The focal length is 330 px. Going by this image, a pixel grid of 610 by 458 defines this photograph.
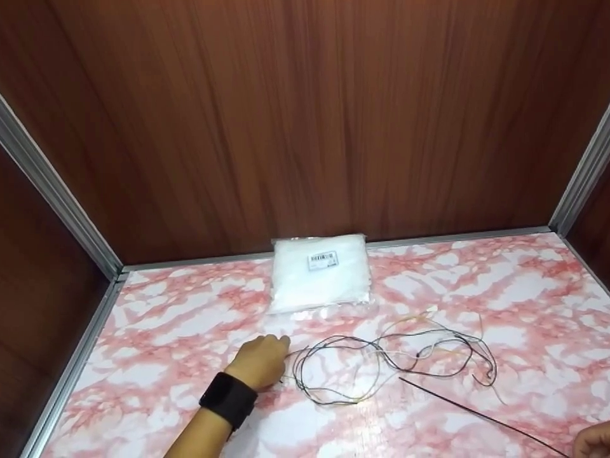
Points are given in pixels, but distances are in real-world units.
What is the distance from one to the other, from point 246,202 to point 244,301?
23.2 cm

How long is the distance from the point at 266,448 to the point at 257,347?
0.527 feet

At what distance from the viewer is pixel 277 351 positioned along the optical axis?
0.58 metres

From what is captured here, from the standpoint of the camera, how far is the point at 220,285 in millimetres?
821

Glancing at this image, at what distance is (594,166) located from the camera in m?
0.73

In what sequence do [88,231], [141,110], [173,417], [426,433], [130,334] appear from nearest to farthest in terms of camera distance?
[426,433]
[173,417]
[141,110]
[130,334]
[88,231]

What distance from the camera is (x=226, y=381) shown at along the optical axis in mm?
504

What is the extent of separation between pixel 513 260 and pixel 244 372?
26.08 inches

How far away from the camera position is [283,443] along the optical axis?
55.1 centimetres

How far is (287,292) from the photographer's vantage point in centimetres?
74.9

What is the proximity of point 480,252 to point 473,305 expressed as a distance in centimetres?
17.1

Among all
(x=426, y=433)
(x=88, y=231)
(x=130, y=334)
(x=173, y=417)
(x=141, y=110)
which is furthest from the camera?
(x=88, y=231)

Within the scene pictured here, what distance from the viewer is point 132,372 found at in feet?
2.22

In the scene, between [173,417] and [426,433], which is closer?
[426,433]

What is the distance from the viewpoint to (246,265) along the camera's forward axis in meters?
0.86

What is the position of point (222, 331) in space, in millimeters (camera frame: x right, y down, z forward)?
(-175, 218, 725)

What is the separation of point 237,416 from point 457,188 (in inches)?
26.54

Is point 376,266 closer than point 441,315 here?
No

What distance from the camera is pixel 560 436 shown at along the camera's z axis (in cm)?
50.3

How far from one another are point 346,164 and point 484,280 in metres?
0.41

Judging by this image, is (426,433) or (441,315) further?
(441,315)

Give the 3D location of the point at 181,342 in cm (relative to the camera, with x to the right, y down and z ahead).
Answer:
(-25.7, 23.8, 71.8)

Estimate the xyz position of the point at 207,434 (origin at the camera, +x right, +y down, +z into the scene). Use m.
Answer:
(-0.131, 0.279, 0.462)
